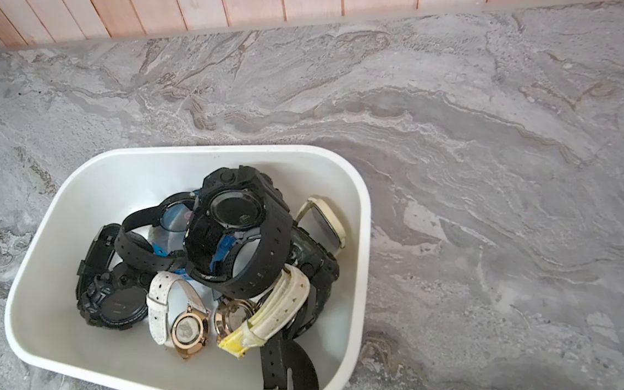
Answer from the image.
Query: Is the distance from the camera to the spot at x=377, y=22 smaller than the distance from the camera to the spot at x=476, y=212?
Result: no
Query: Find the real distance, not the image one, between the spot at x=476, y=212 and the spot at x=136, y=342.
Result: 27.0 centimeters
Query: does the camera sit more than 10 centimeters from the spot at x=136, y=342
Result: yes
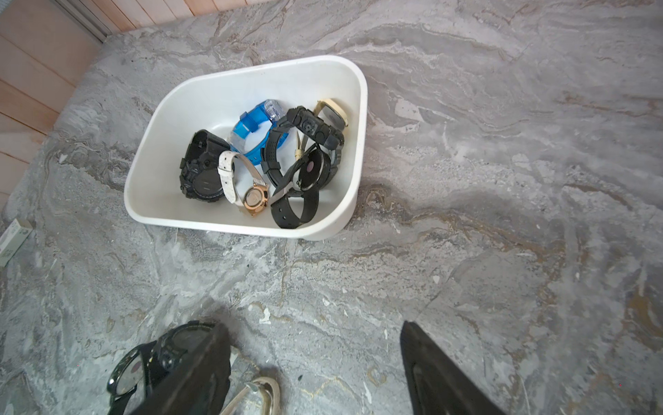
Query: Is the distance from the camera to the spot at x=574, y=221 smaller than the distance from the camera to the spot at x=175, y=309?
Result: yes
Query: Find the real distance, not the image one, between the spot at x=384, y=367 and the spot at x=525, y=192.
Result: 17.8 centimeters
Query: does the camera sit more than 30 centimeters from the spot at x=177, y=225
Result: no
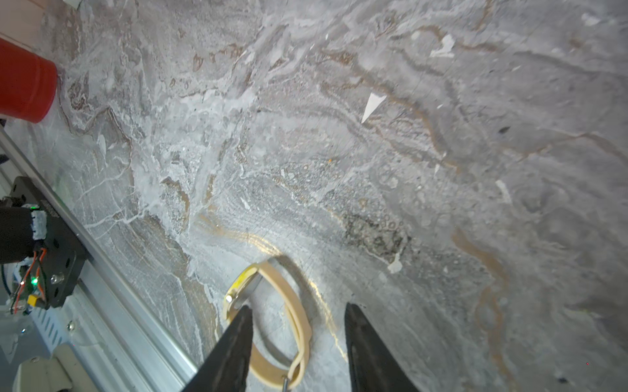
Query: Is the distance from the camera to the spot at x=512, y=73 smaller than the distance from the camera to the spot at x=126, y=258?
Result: yes
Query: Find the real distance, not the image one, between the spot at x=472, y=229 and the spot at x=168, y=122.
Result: 26.2 centimeters
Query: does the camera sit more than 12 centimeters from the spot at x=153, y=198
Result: yes
